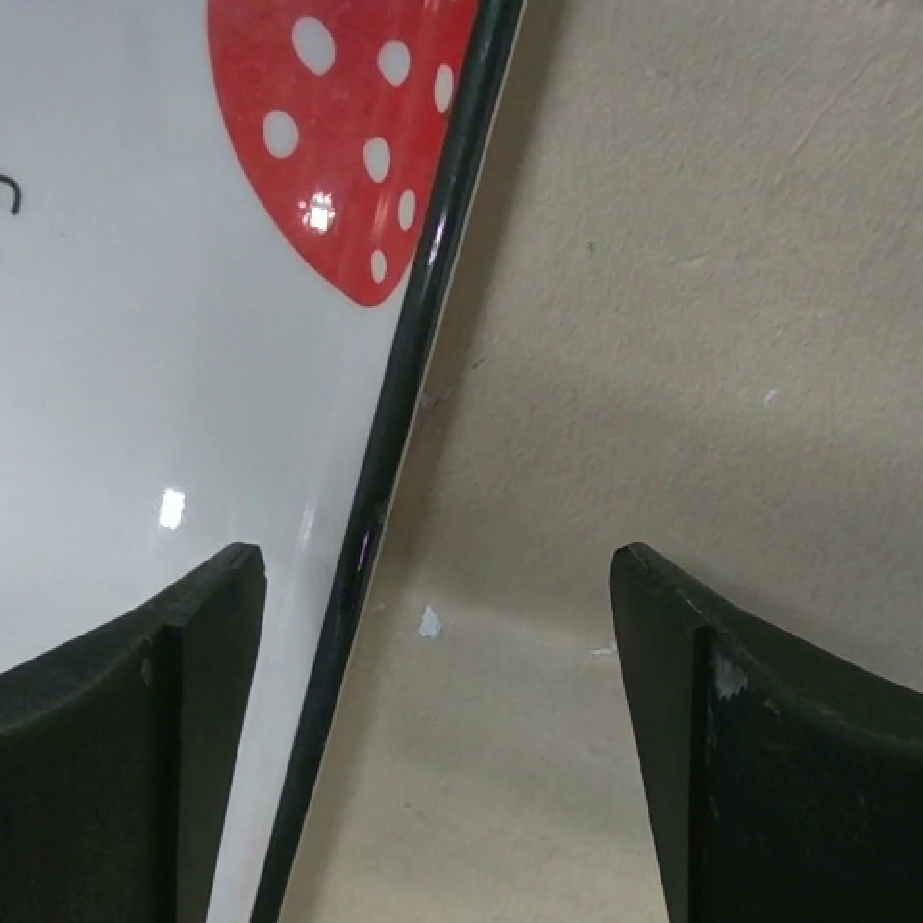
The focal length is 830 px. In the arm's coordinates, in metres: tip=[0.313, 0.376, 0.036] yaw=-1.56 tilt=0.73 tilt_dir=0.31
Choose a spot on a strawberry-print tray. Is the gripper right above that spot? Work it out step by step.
Strawberry-print tray: pixel (37, 241)
Going straight down, the gripper lands at: (464, 532)
Gap right in the image ≈ -0.089 m
Gap up in the image ≈ 0.059 m
Image right, in the arm's axes = (cos(yaw), sin(yaw)) = (cos(-1.56), sin(-1.56)) = (0.011, -1.000)
Image up, in the arm's axes = (-sin(yaw), cos(yaw)) = (1.000, 0.011)
Move = gap right × image right + gap up × image up = -0.089 × (0.011, -1.000) + 0.059 × (1.000, 0.011) = (0.058, 0.090) m
Target = tip + move = (0.313, 0.376) + (0.058, 0.090) = (0.371, 0.466) m
Length of the move = √(0.058² + 0.090²) = 0.107 m
Lined up (within 0.02 m)? 0.107 ≥ 0.02, so no
